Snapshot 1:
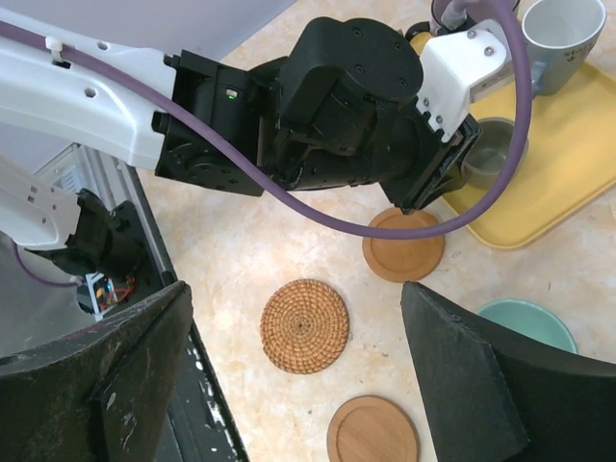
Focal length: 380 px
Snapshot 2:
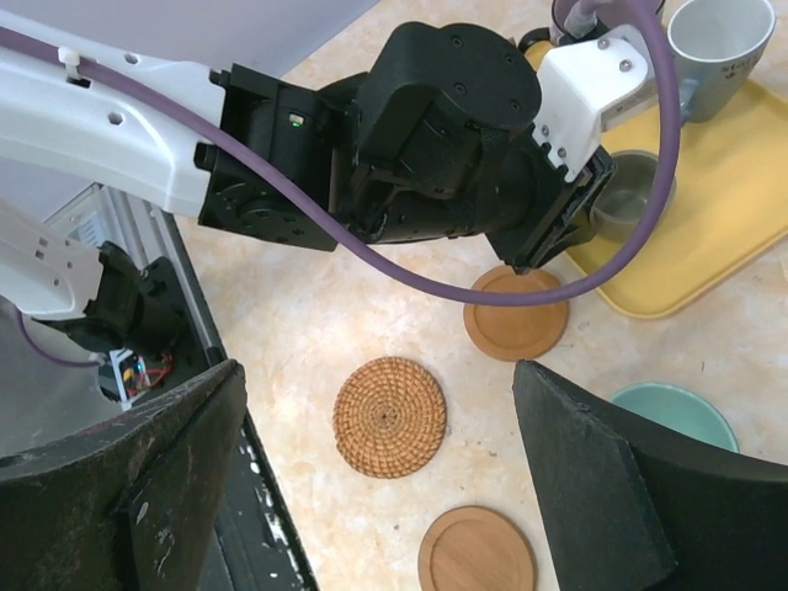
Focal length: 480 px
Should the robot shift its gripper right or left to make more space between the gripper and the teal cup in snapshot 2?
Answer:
Left
